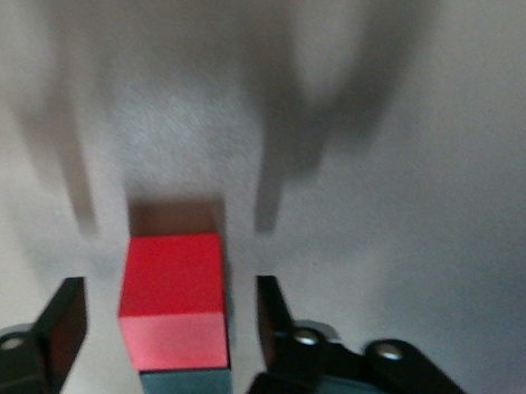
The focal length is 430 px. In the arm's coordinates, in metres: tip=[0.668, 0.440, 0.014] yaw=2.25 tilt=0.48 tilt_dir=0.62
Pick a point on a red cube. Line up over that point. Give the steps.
Red cube: pixel (172, 319)
Spot straight below the gripper: (170, 294)
Offset right in the image ≈ 0.002 m
Offset up in the image ≈ 0.014 m, after correcting for the viewing angle (in raw pixels, the point is below the landing spot)
Image right, in the arm's axes = (cos(yaw), sin(yaw)) = (cos(2.25), sin(2.25)) = (-0.628, 0.778)
Image up, in the arm's axes = (-sin(yaw), cos(yaw)) = (-0.778, -0.628)
Move = offset right · image right + offset up · image up = 0.002 · (-0.628, 0.778) + 0.014 · (-0.778, -0.628) = (-0.012, -0.007) m
New position = tip + move = (0.668, 0.440) + (-0.012, -0.007) = (0.656, 0.433) m
Length of the move = √((-0.012)² + (-0.007)²) = 0.014 m
Lined up before moving (within 0.02 m)? 0.014 < 0.02, so yes
